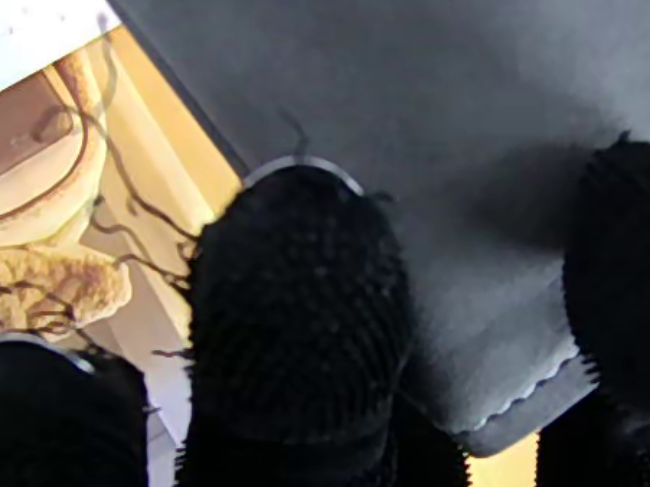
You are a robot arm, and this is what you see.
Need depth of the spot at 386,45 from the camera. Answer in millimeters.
approximately 109 millimeters
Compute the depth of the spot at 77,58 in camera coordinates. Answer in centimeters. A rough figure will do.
approximately 52 centimeters
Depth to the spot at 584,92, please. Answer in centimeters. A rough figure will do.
approximately 11 centimeters
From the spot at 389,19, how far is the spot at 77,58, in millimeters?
approximately 446 millimeters
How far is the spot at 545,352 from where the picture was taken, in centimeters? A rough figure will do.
approximately 12 centimeters
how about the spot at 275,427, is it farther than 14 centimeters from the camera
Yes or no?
no
